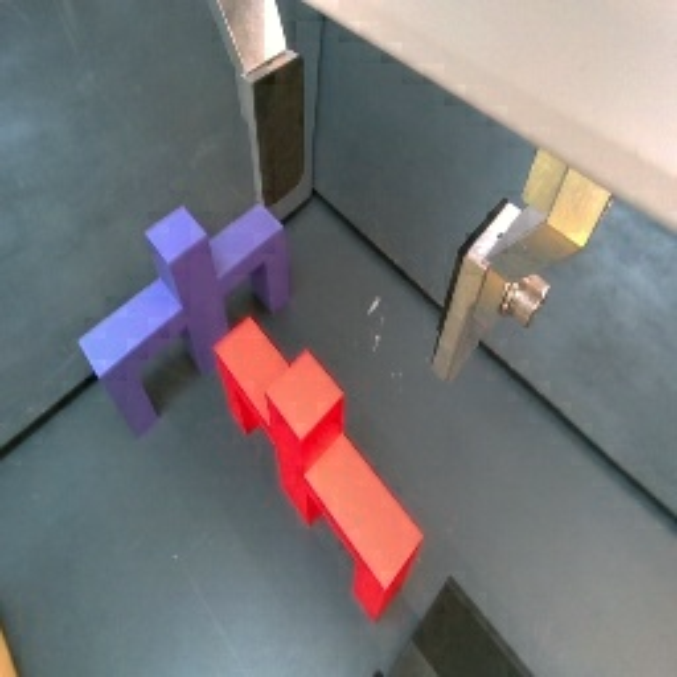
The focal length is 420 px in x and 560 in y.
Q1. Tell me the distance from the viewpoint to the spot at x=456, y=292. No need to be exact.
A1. It's roughly 121 mm from the lens.

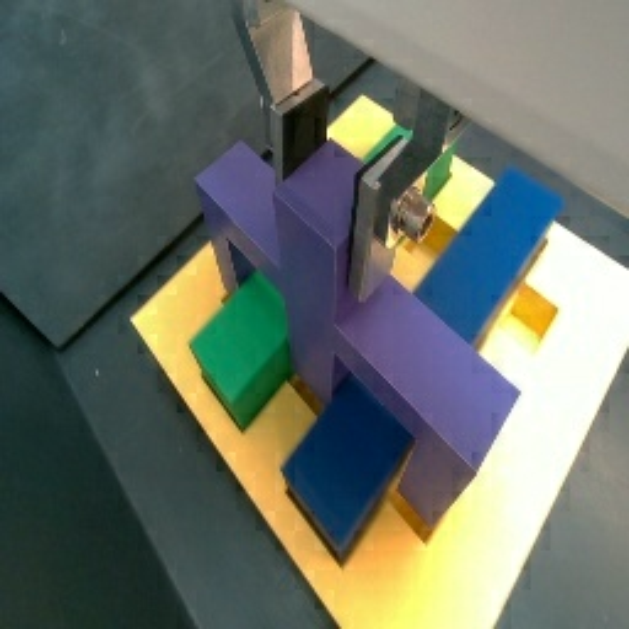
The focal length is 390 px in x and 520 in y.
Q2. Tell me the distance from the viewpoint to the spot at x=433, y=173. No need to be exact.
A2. It's roughly 254 mm from the lens.

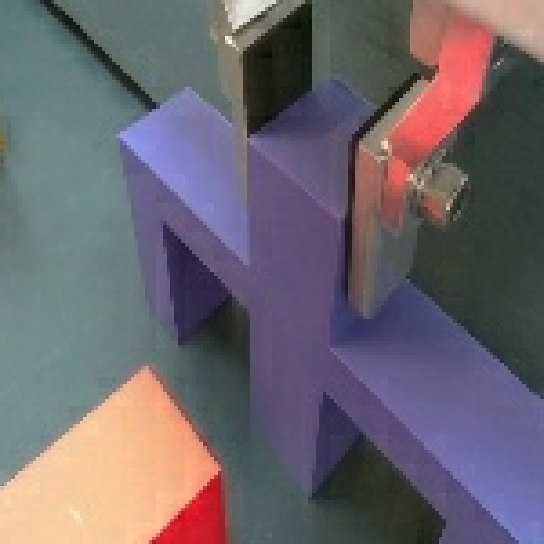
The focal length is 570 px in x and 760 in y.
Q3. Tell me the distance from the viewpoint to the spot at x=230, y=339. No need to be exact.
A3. It's roughly 233 mm from the lens.

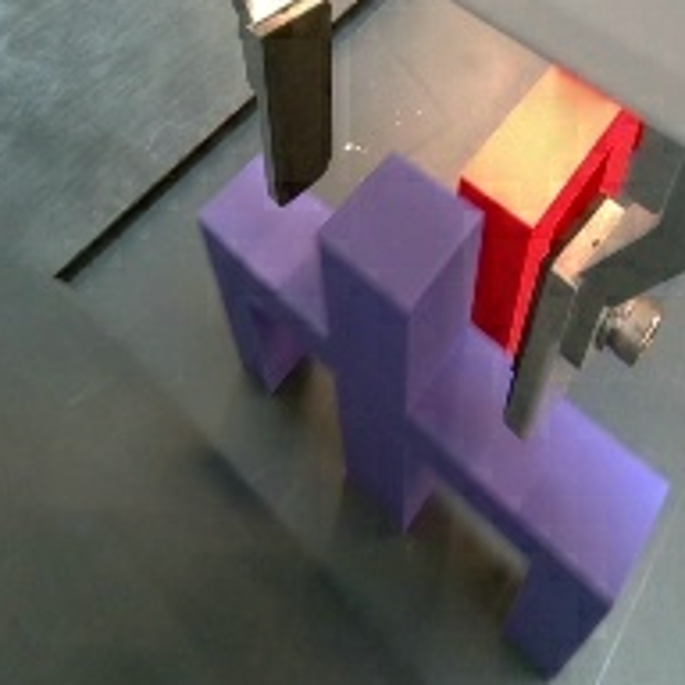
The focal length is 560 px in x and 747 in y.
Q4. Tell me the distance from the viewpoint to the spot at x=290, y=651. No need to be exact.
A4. It's roughly 158 mm from the lens.

